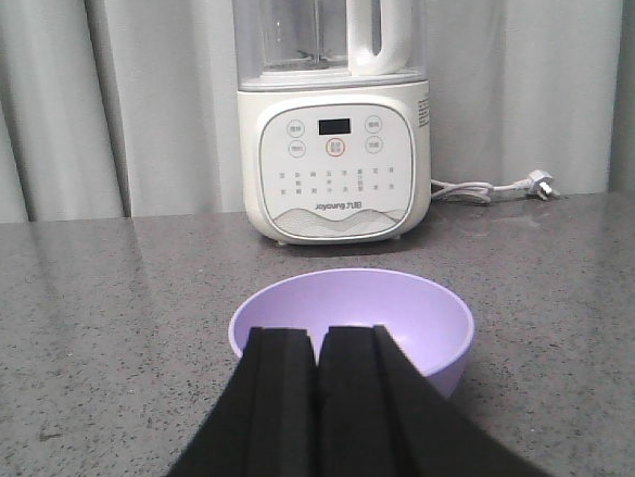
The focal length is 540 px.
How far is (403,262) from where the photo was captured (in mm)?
522

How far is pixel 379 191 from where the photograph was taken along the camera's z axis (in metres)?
0.517

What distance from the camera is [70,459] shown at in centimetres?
29.7

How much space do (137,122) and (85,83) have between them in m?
0.079

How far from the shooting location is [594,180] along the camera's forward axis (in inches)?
27.72

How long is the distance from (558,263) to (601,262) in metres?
0.038

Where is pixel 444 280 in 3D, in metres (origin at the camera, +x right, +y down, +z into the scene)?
(0.113, 0.037, 0.478)

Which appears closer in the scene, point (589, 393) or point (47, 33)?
point (589, 393)

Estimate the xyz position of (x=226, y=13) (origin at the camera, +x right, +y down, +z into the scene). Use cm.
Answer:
(-11.0, -27.2, 64.5)

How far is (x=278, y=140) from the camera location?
0.506 m

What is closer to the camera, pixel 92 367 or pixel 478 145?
pixel 92 367

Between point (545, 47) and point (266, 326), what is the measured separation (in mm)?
543

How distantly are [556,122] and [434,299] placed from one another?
0.468 meters

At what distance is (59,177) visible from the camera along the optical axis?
2.384 feet

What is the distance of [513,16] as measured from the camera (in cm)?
66.4

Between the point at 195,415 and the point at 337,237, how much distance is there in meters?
0.250

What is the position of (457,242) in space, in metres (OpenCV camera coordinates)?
(0.147, 0.004, 0.564)

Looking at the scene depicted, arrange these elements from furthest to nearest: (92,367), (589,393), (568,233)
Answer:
1. (568,233)
2. (92,367)
3. (589,393)

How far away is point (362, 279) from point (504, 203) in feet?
1.254

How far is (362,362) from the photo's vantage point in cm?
9.8

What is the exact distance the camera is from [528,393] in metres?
0.325

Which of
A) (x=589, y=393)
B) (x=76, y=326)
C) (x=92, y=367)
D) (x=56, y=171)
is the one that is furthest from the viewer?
(x=56, y=171)

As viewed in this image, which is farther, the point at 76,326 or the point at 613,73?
the point at 613,73
